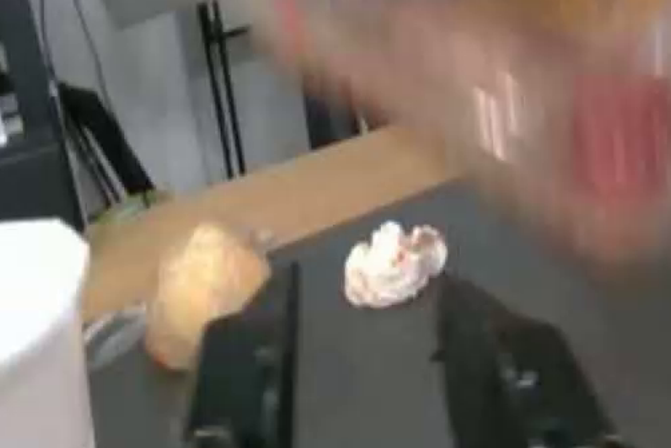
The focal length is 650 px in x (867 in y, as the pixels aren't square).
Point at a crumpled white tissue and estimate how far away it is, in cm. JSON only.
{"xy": [396, 261], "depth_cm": 40.1}
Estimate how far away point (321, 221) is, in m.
0.573
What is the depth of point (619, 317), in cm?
34.1
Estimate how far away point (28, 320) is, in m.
0.305
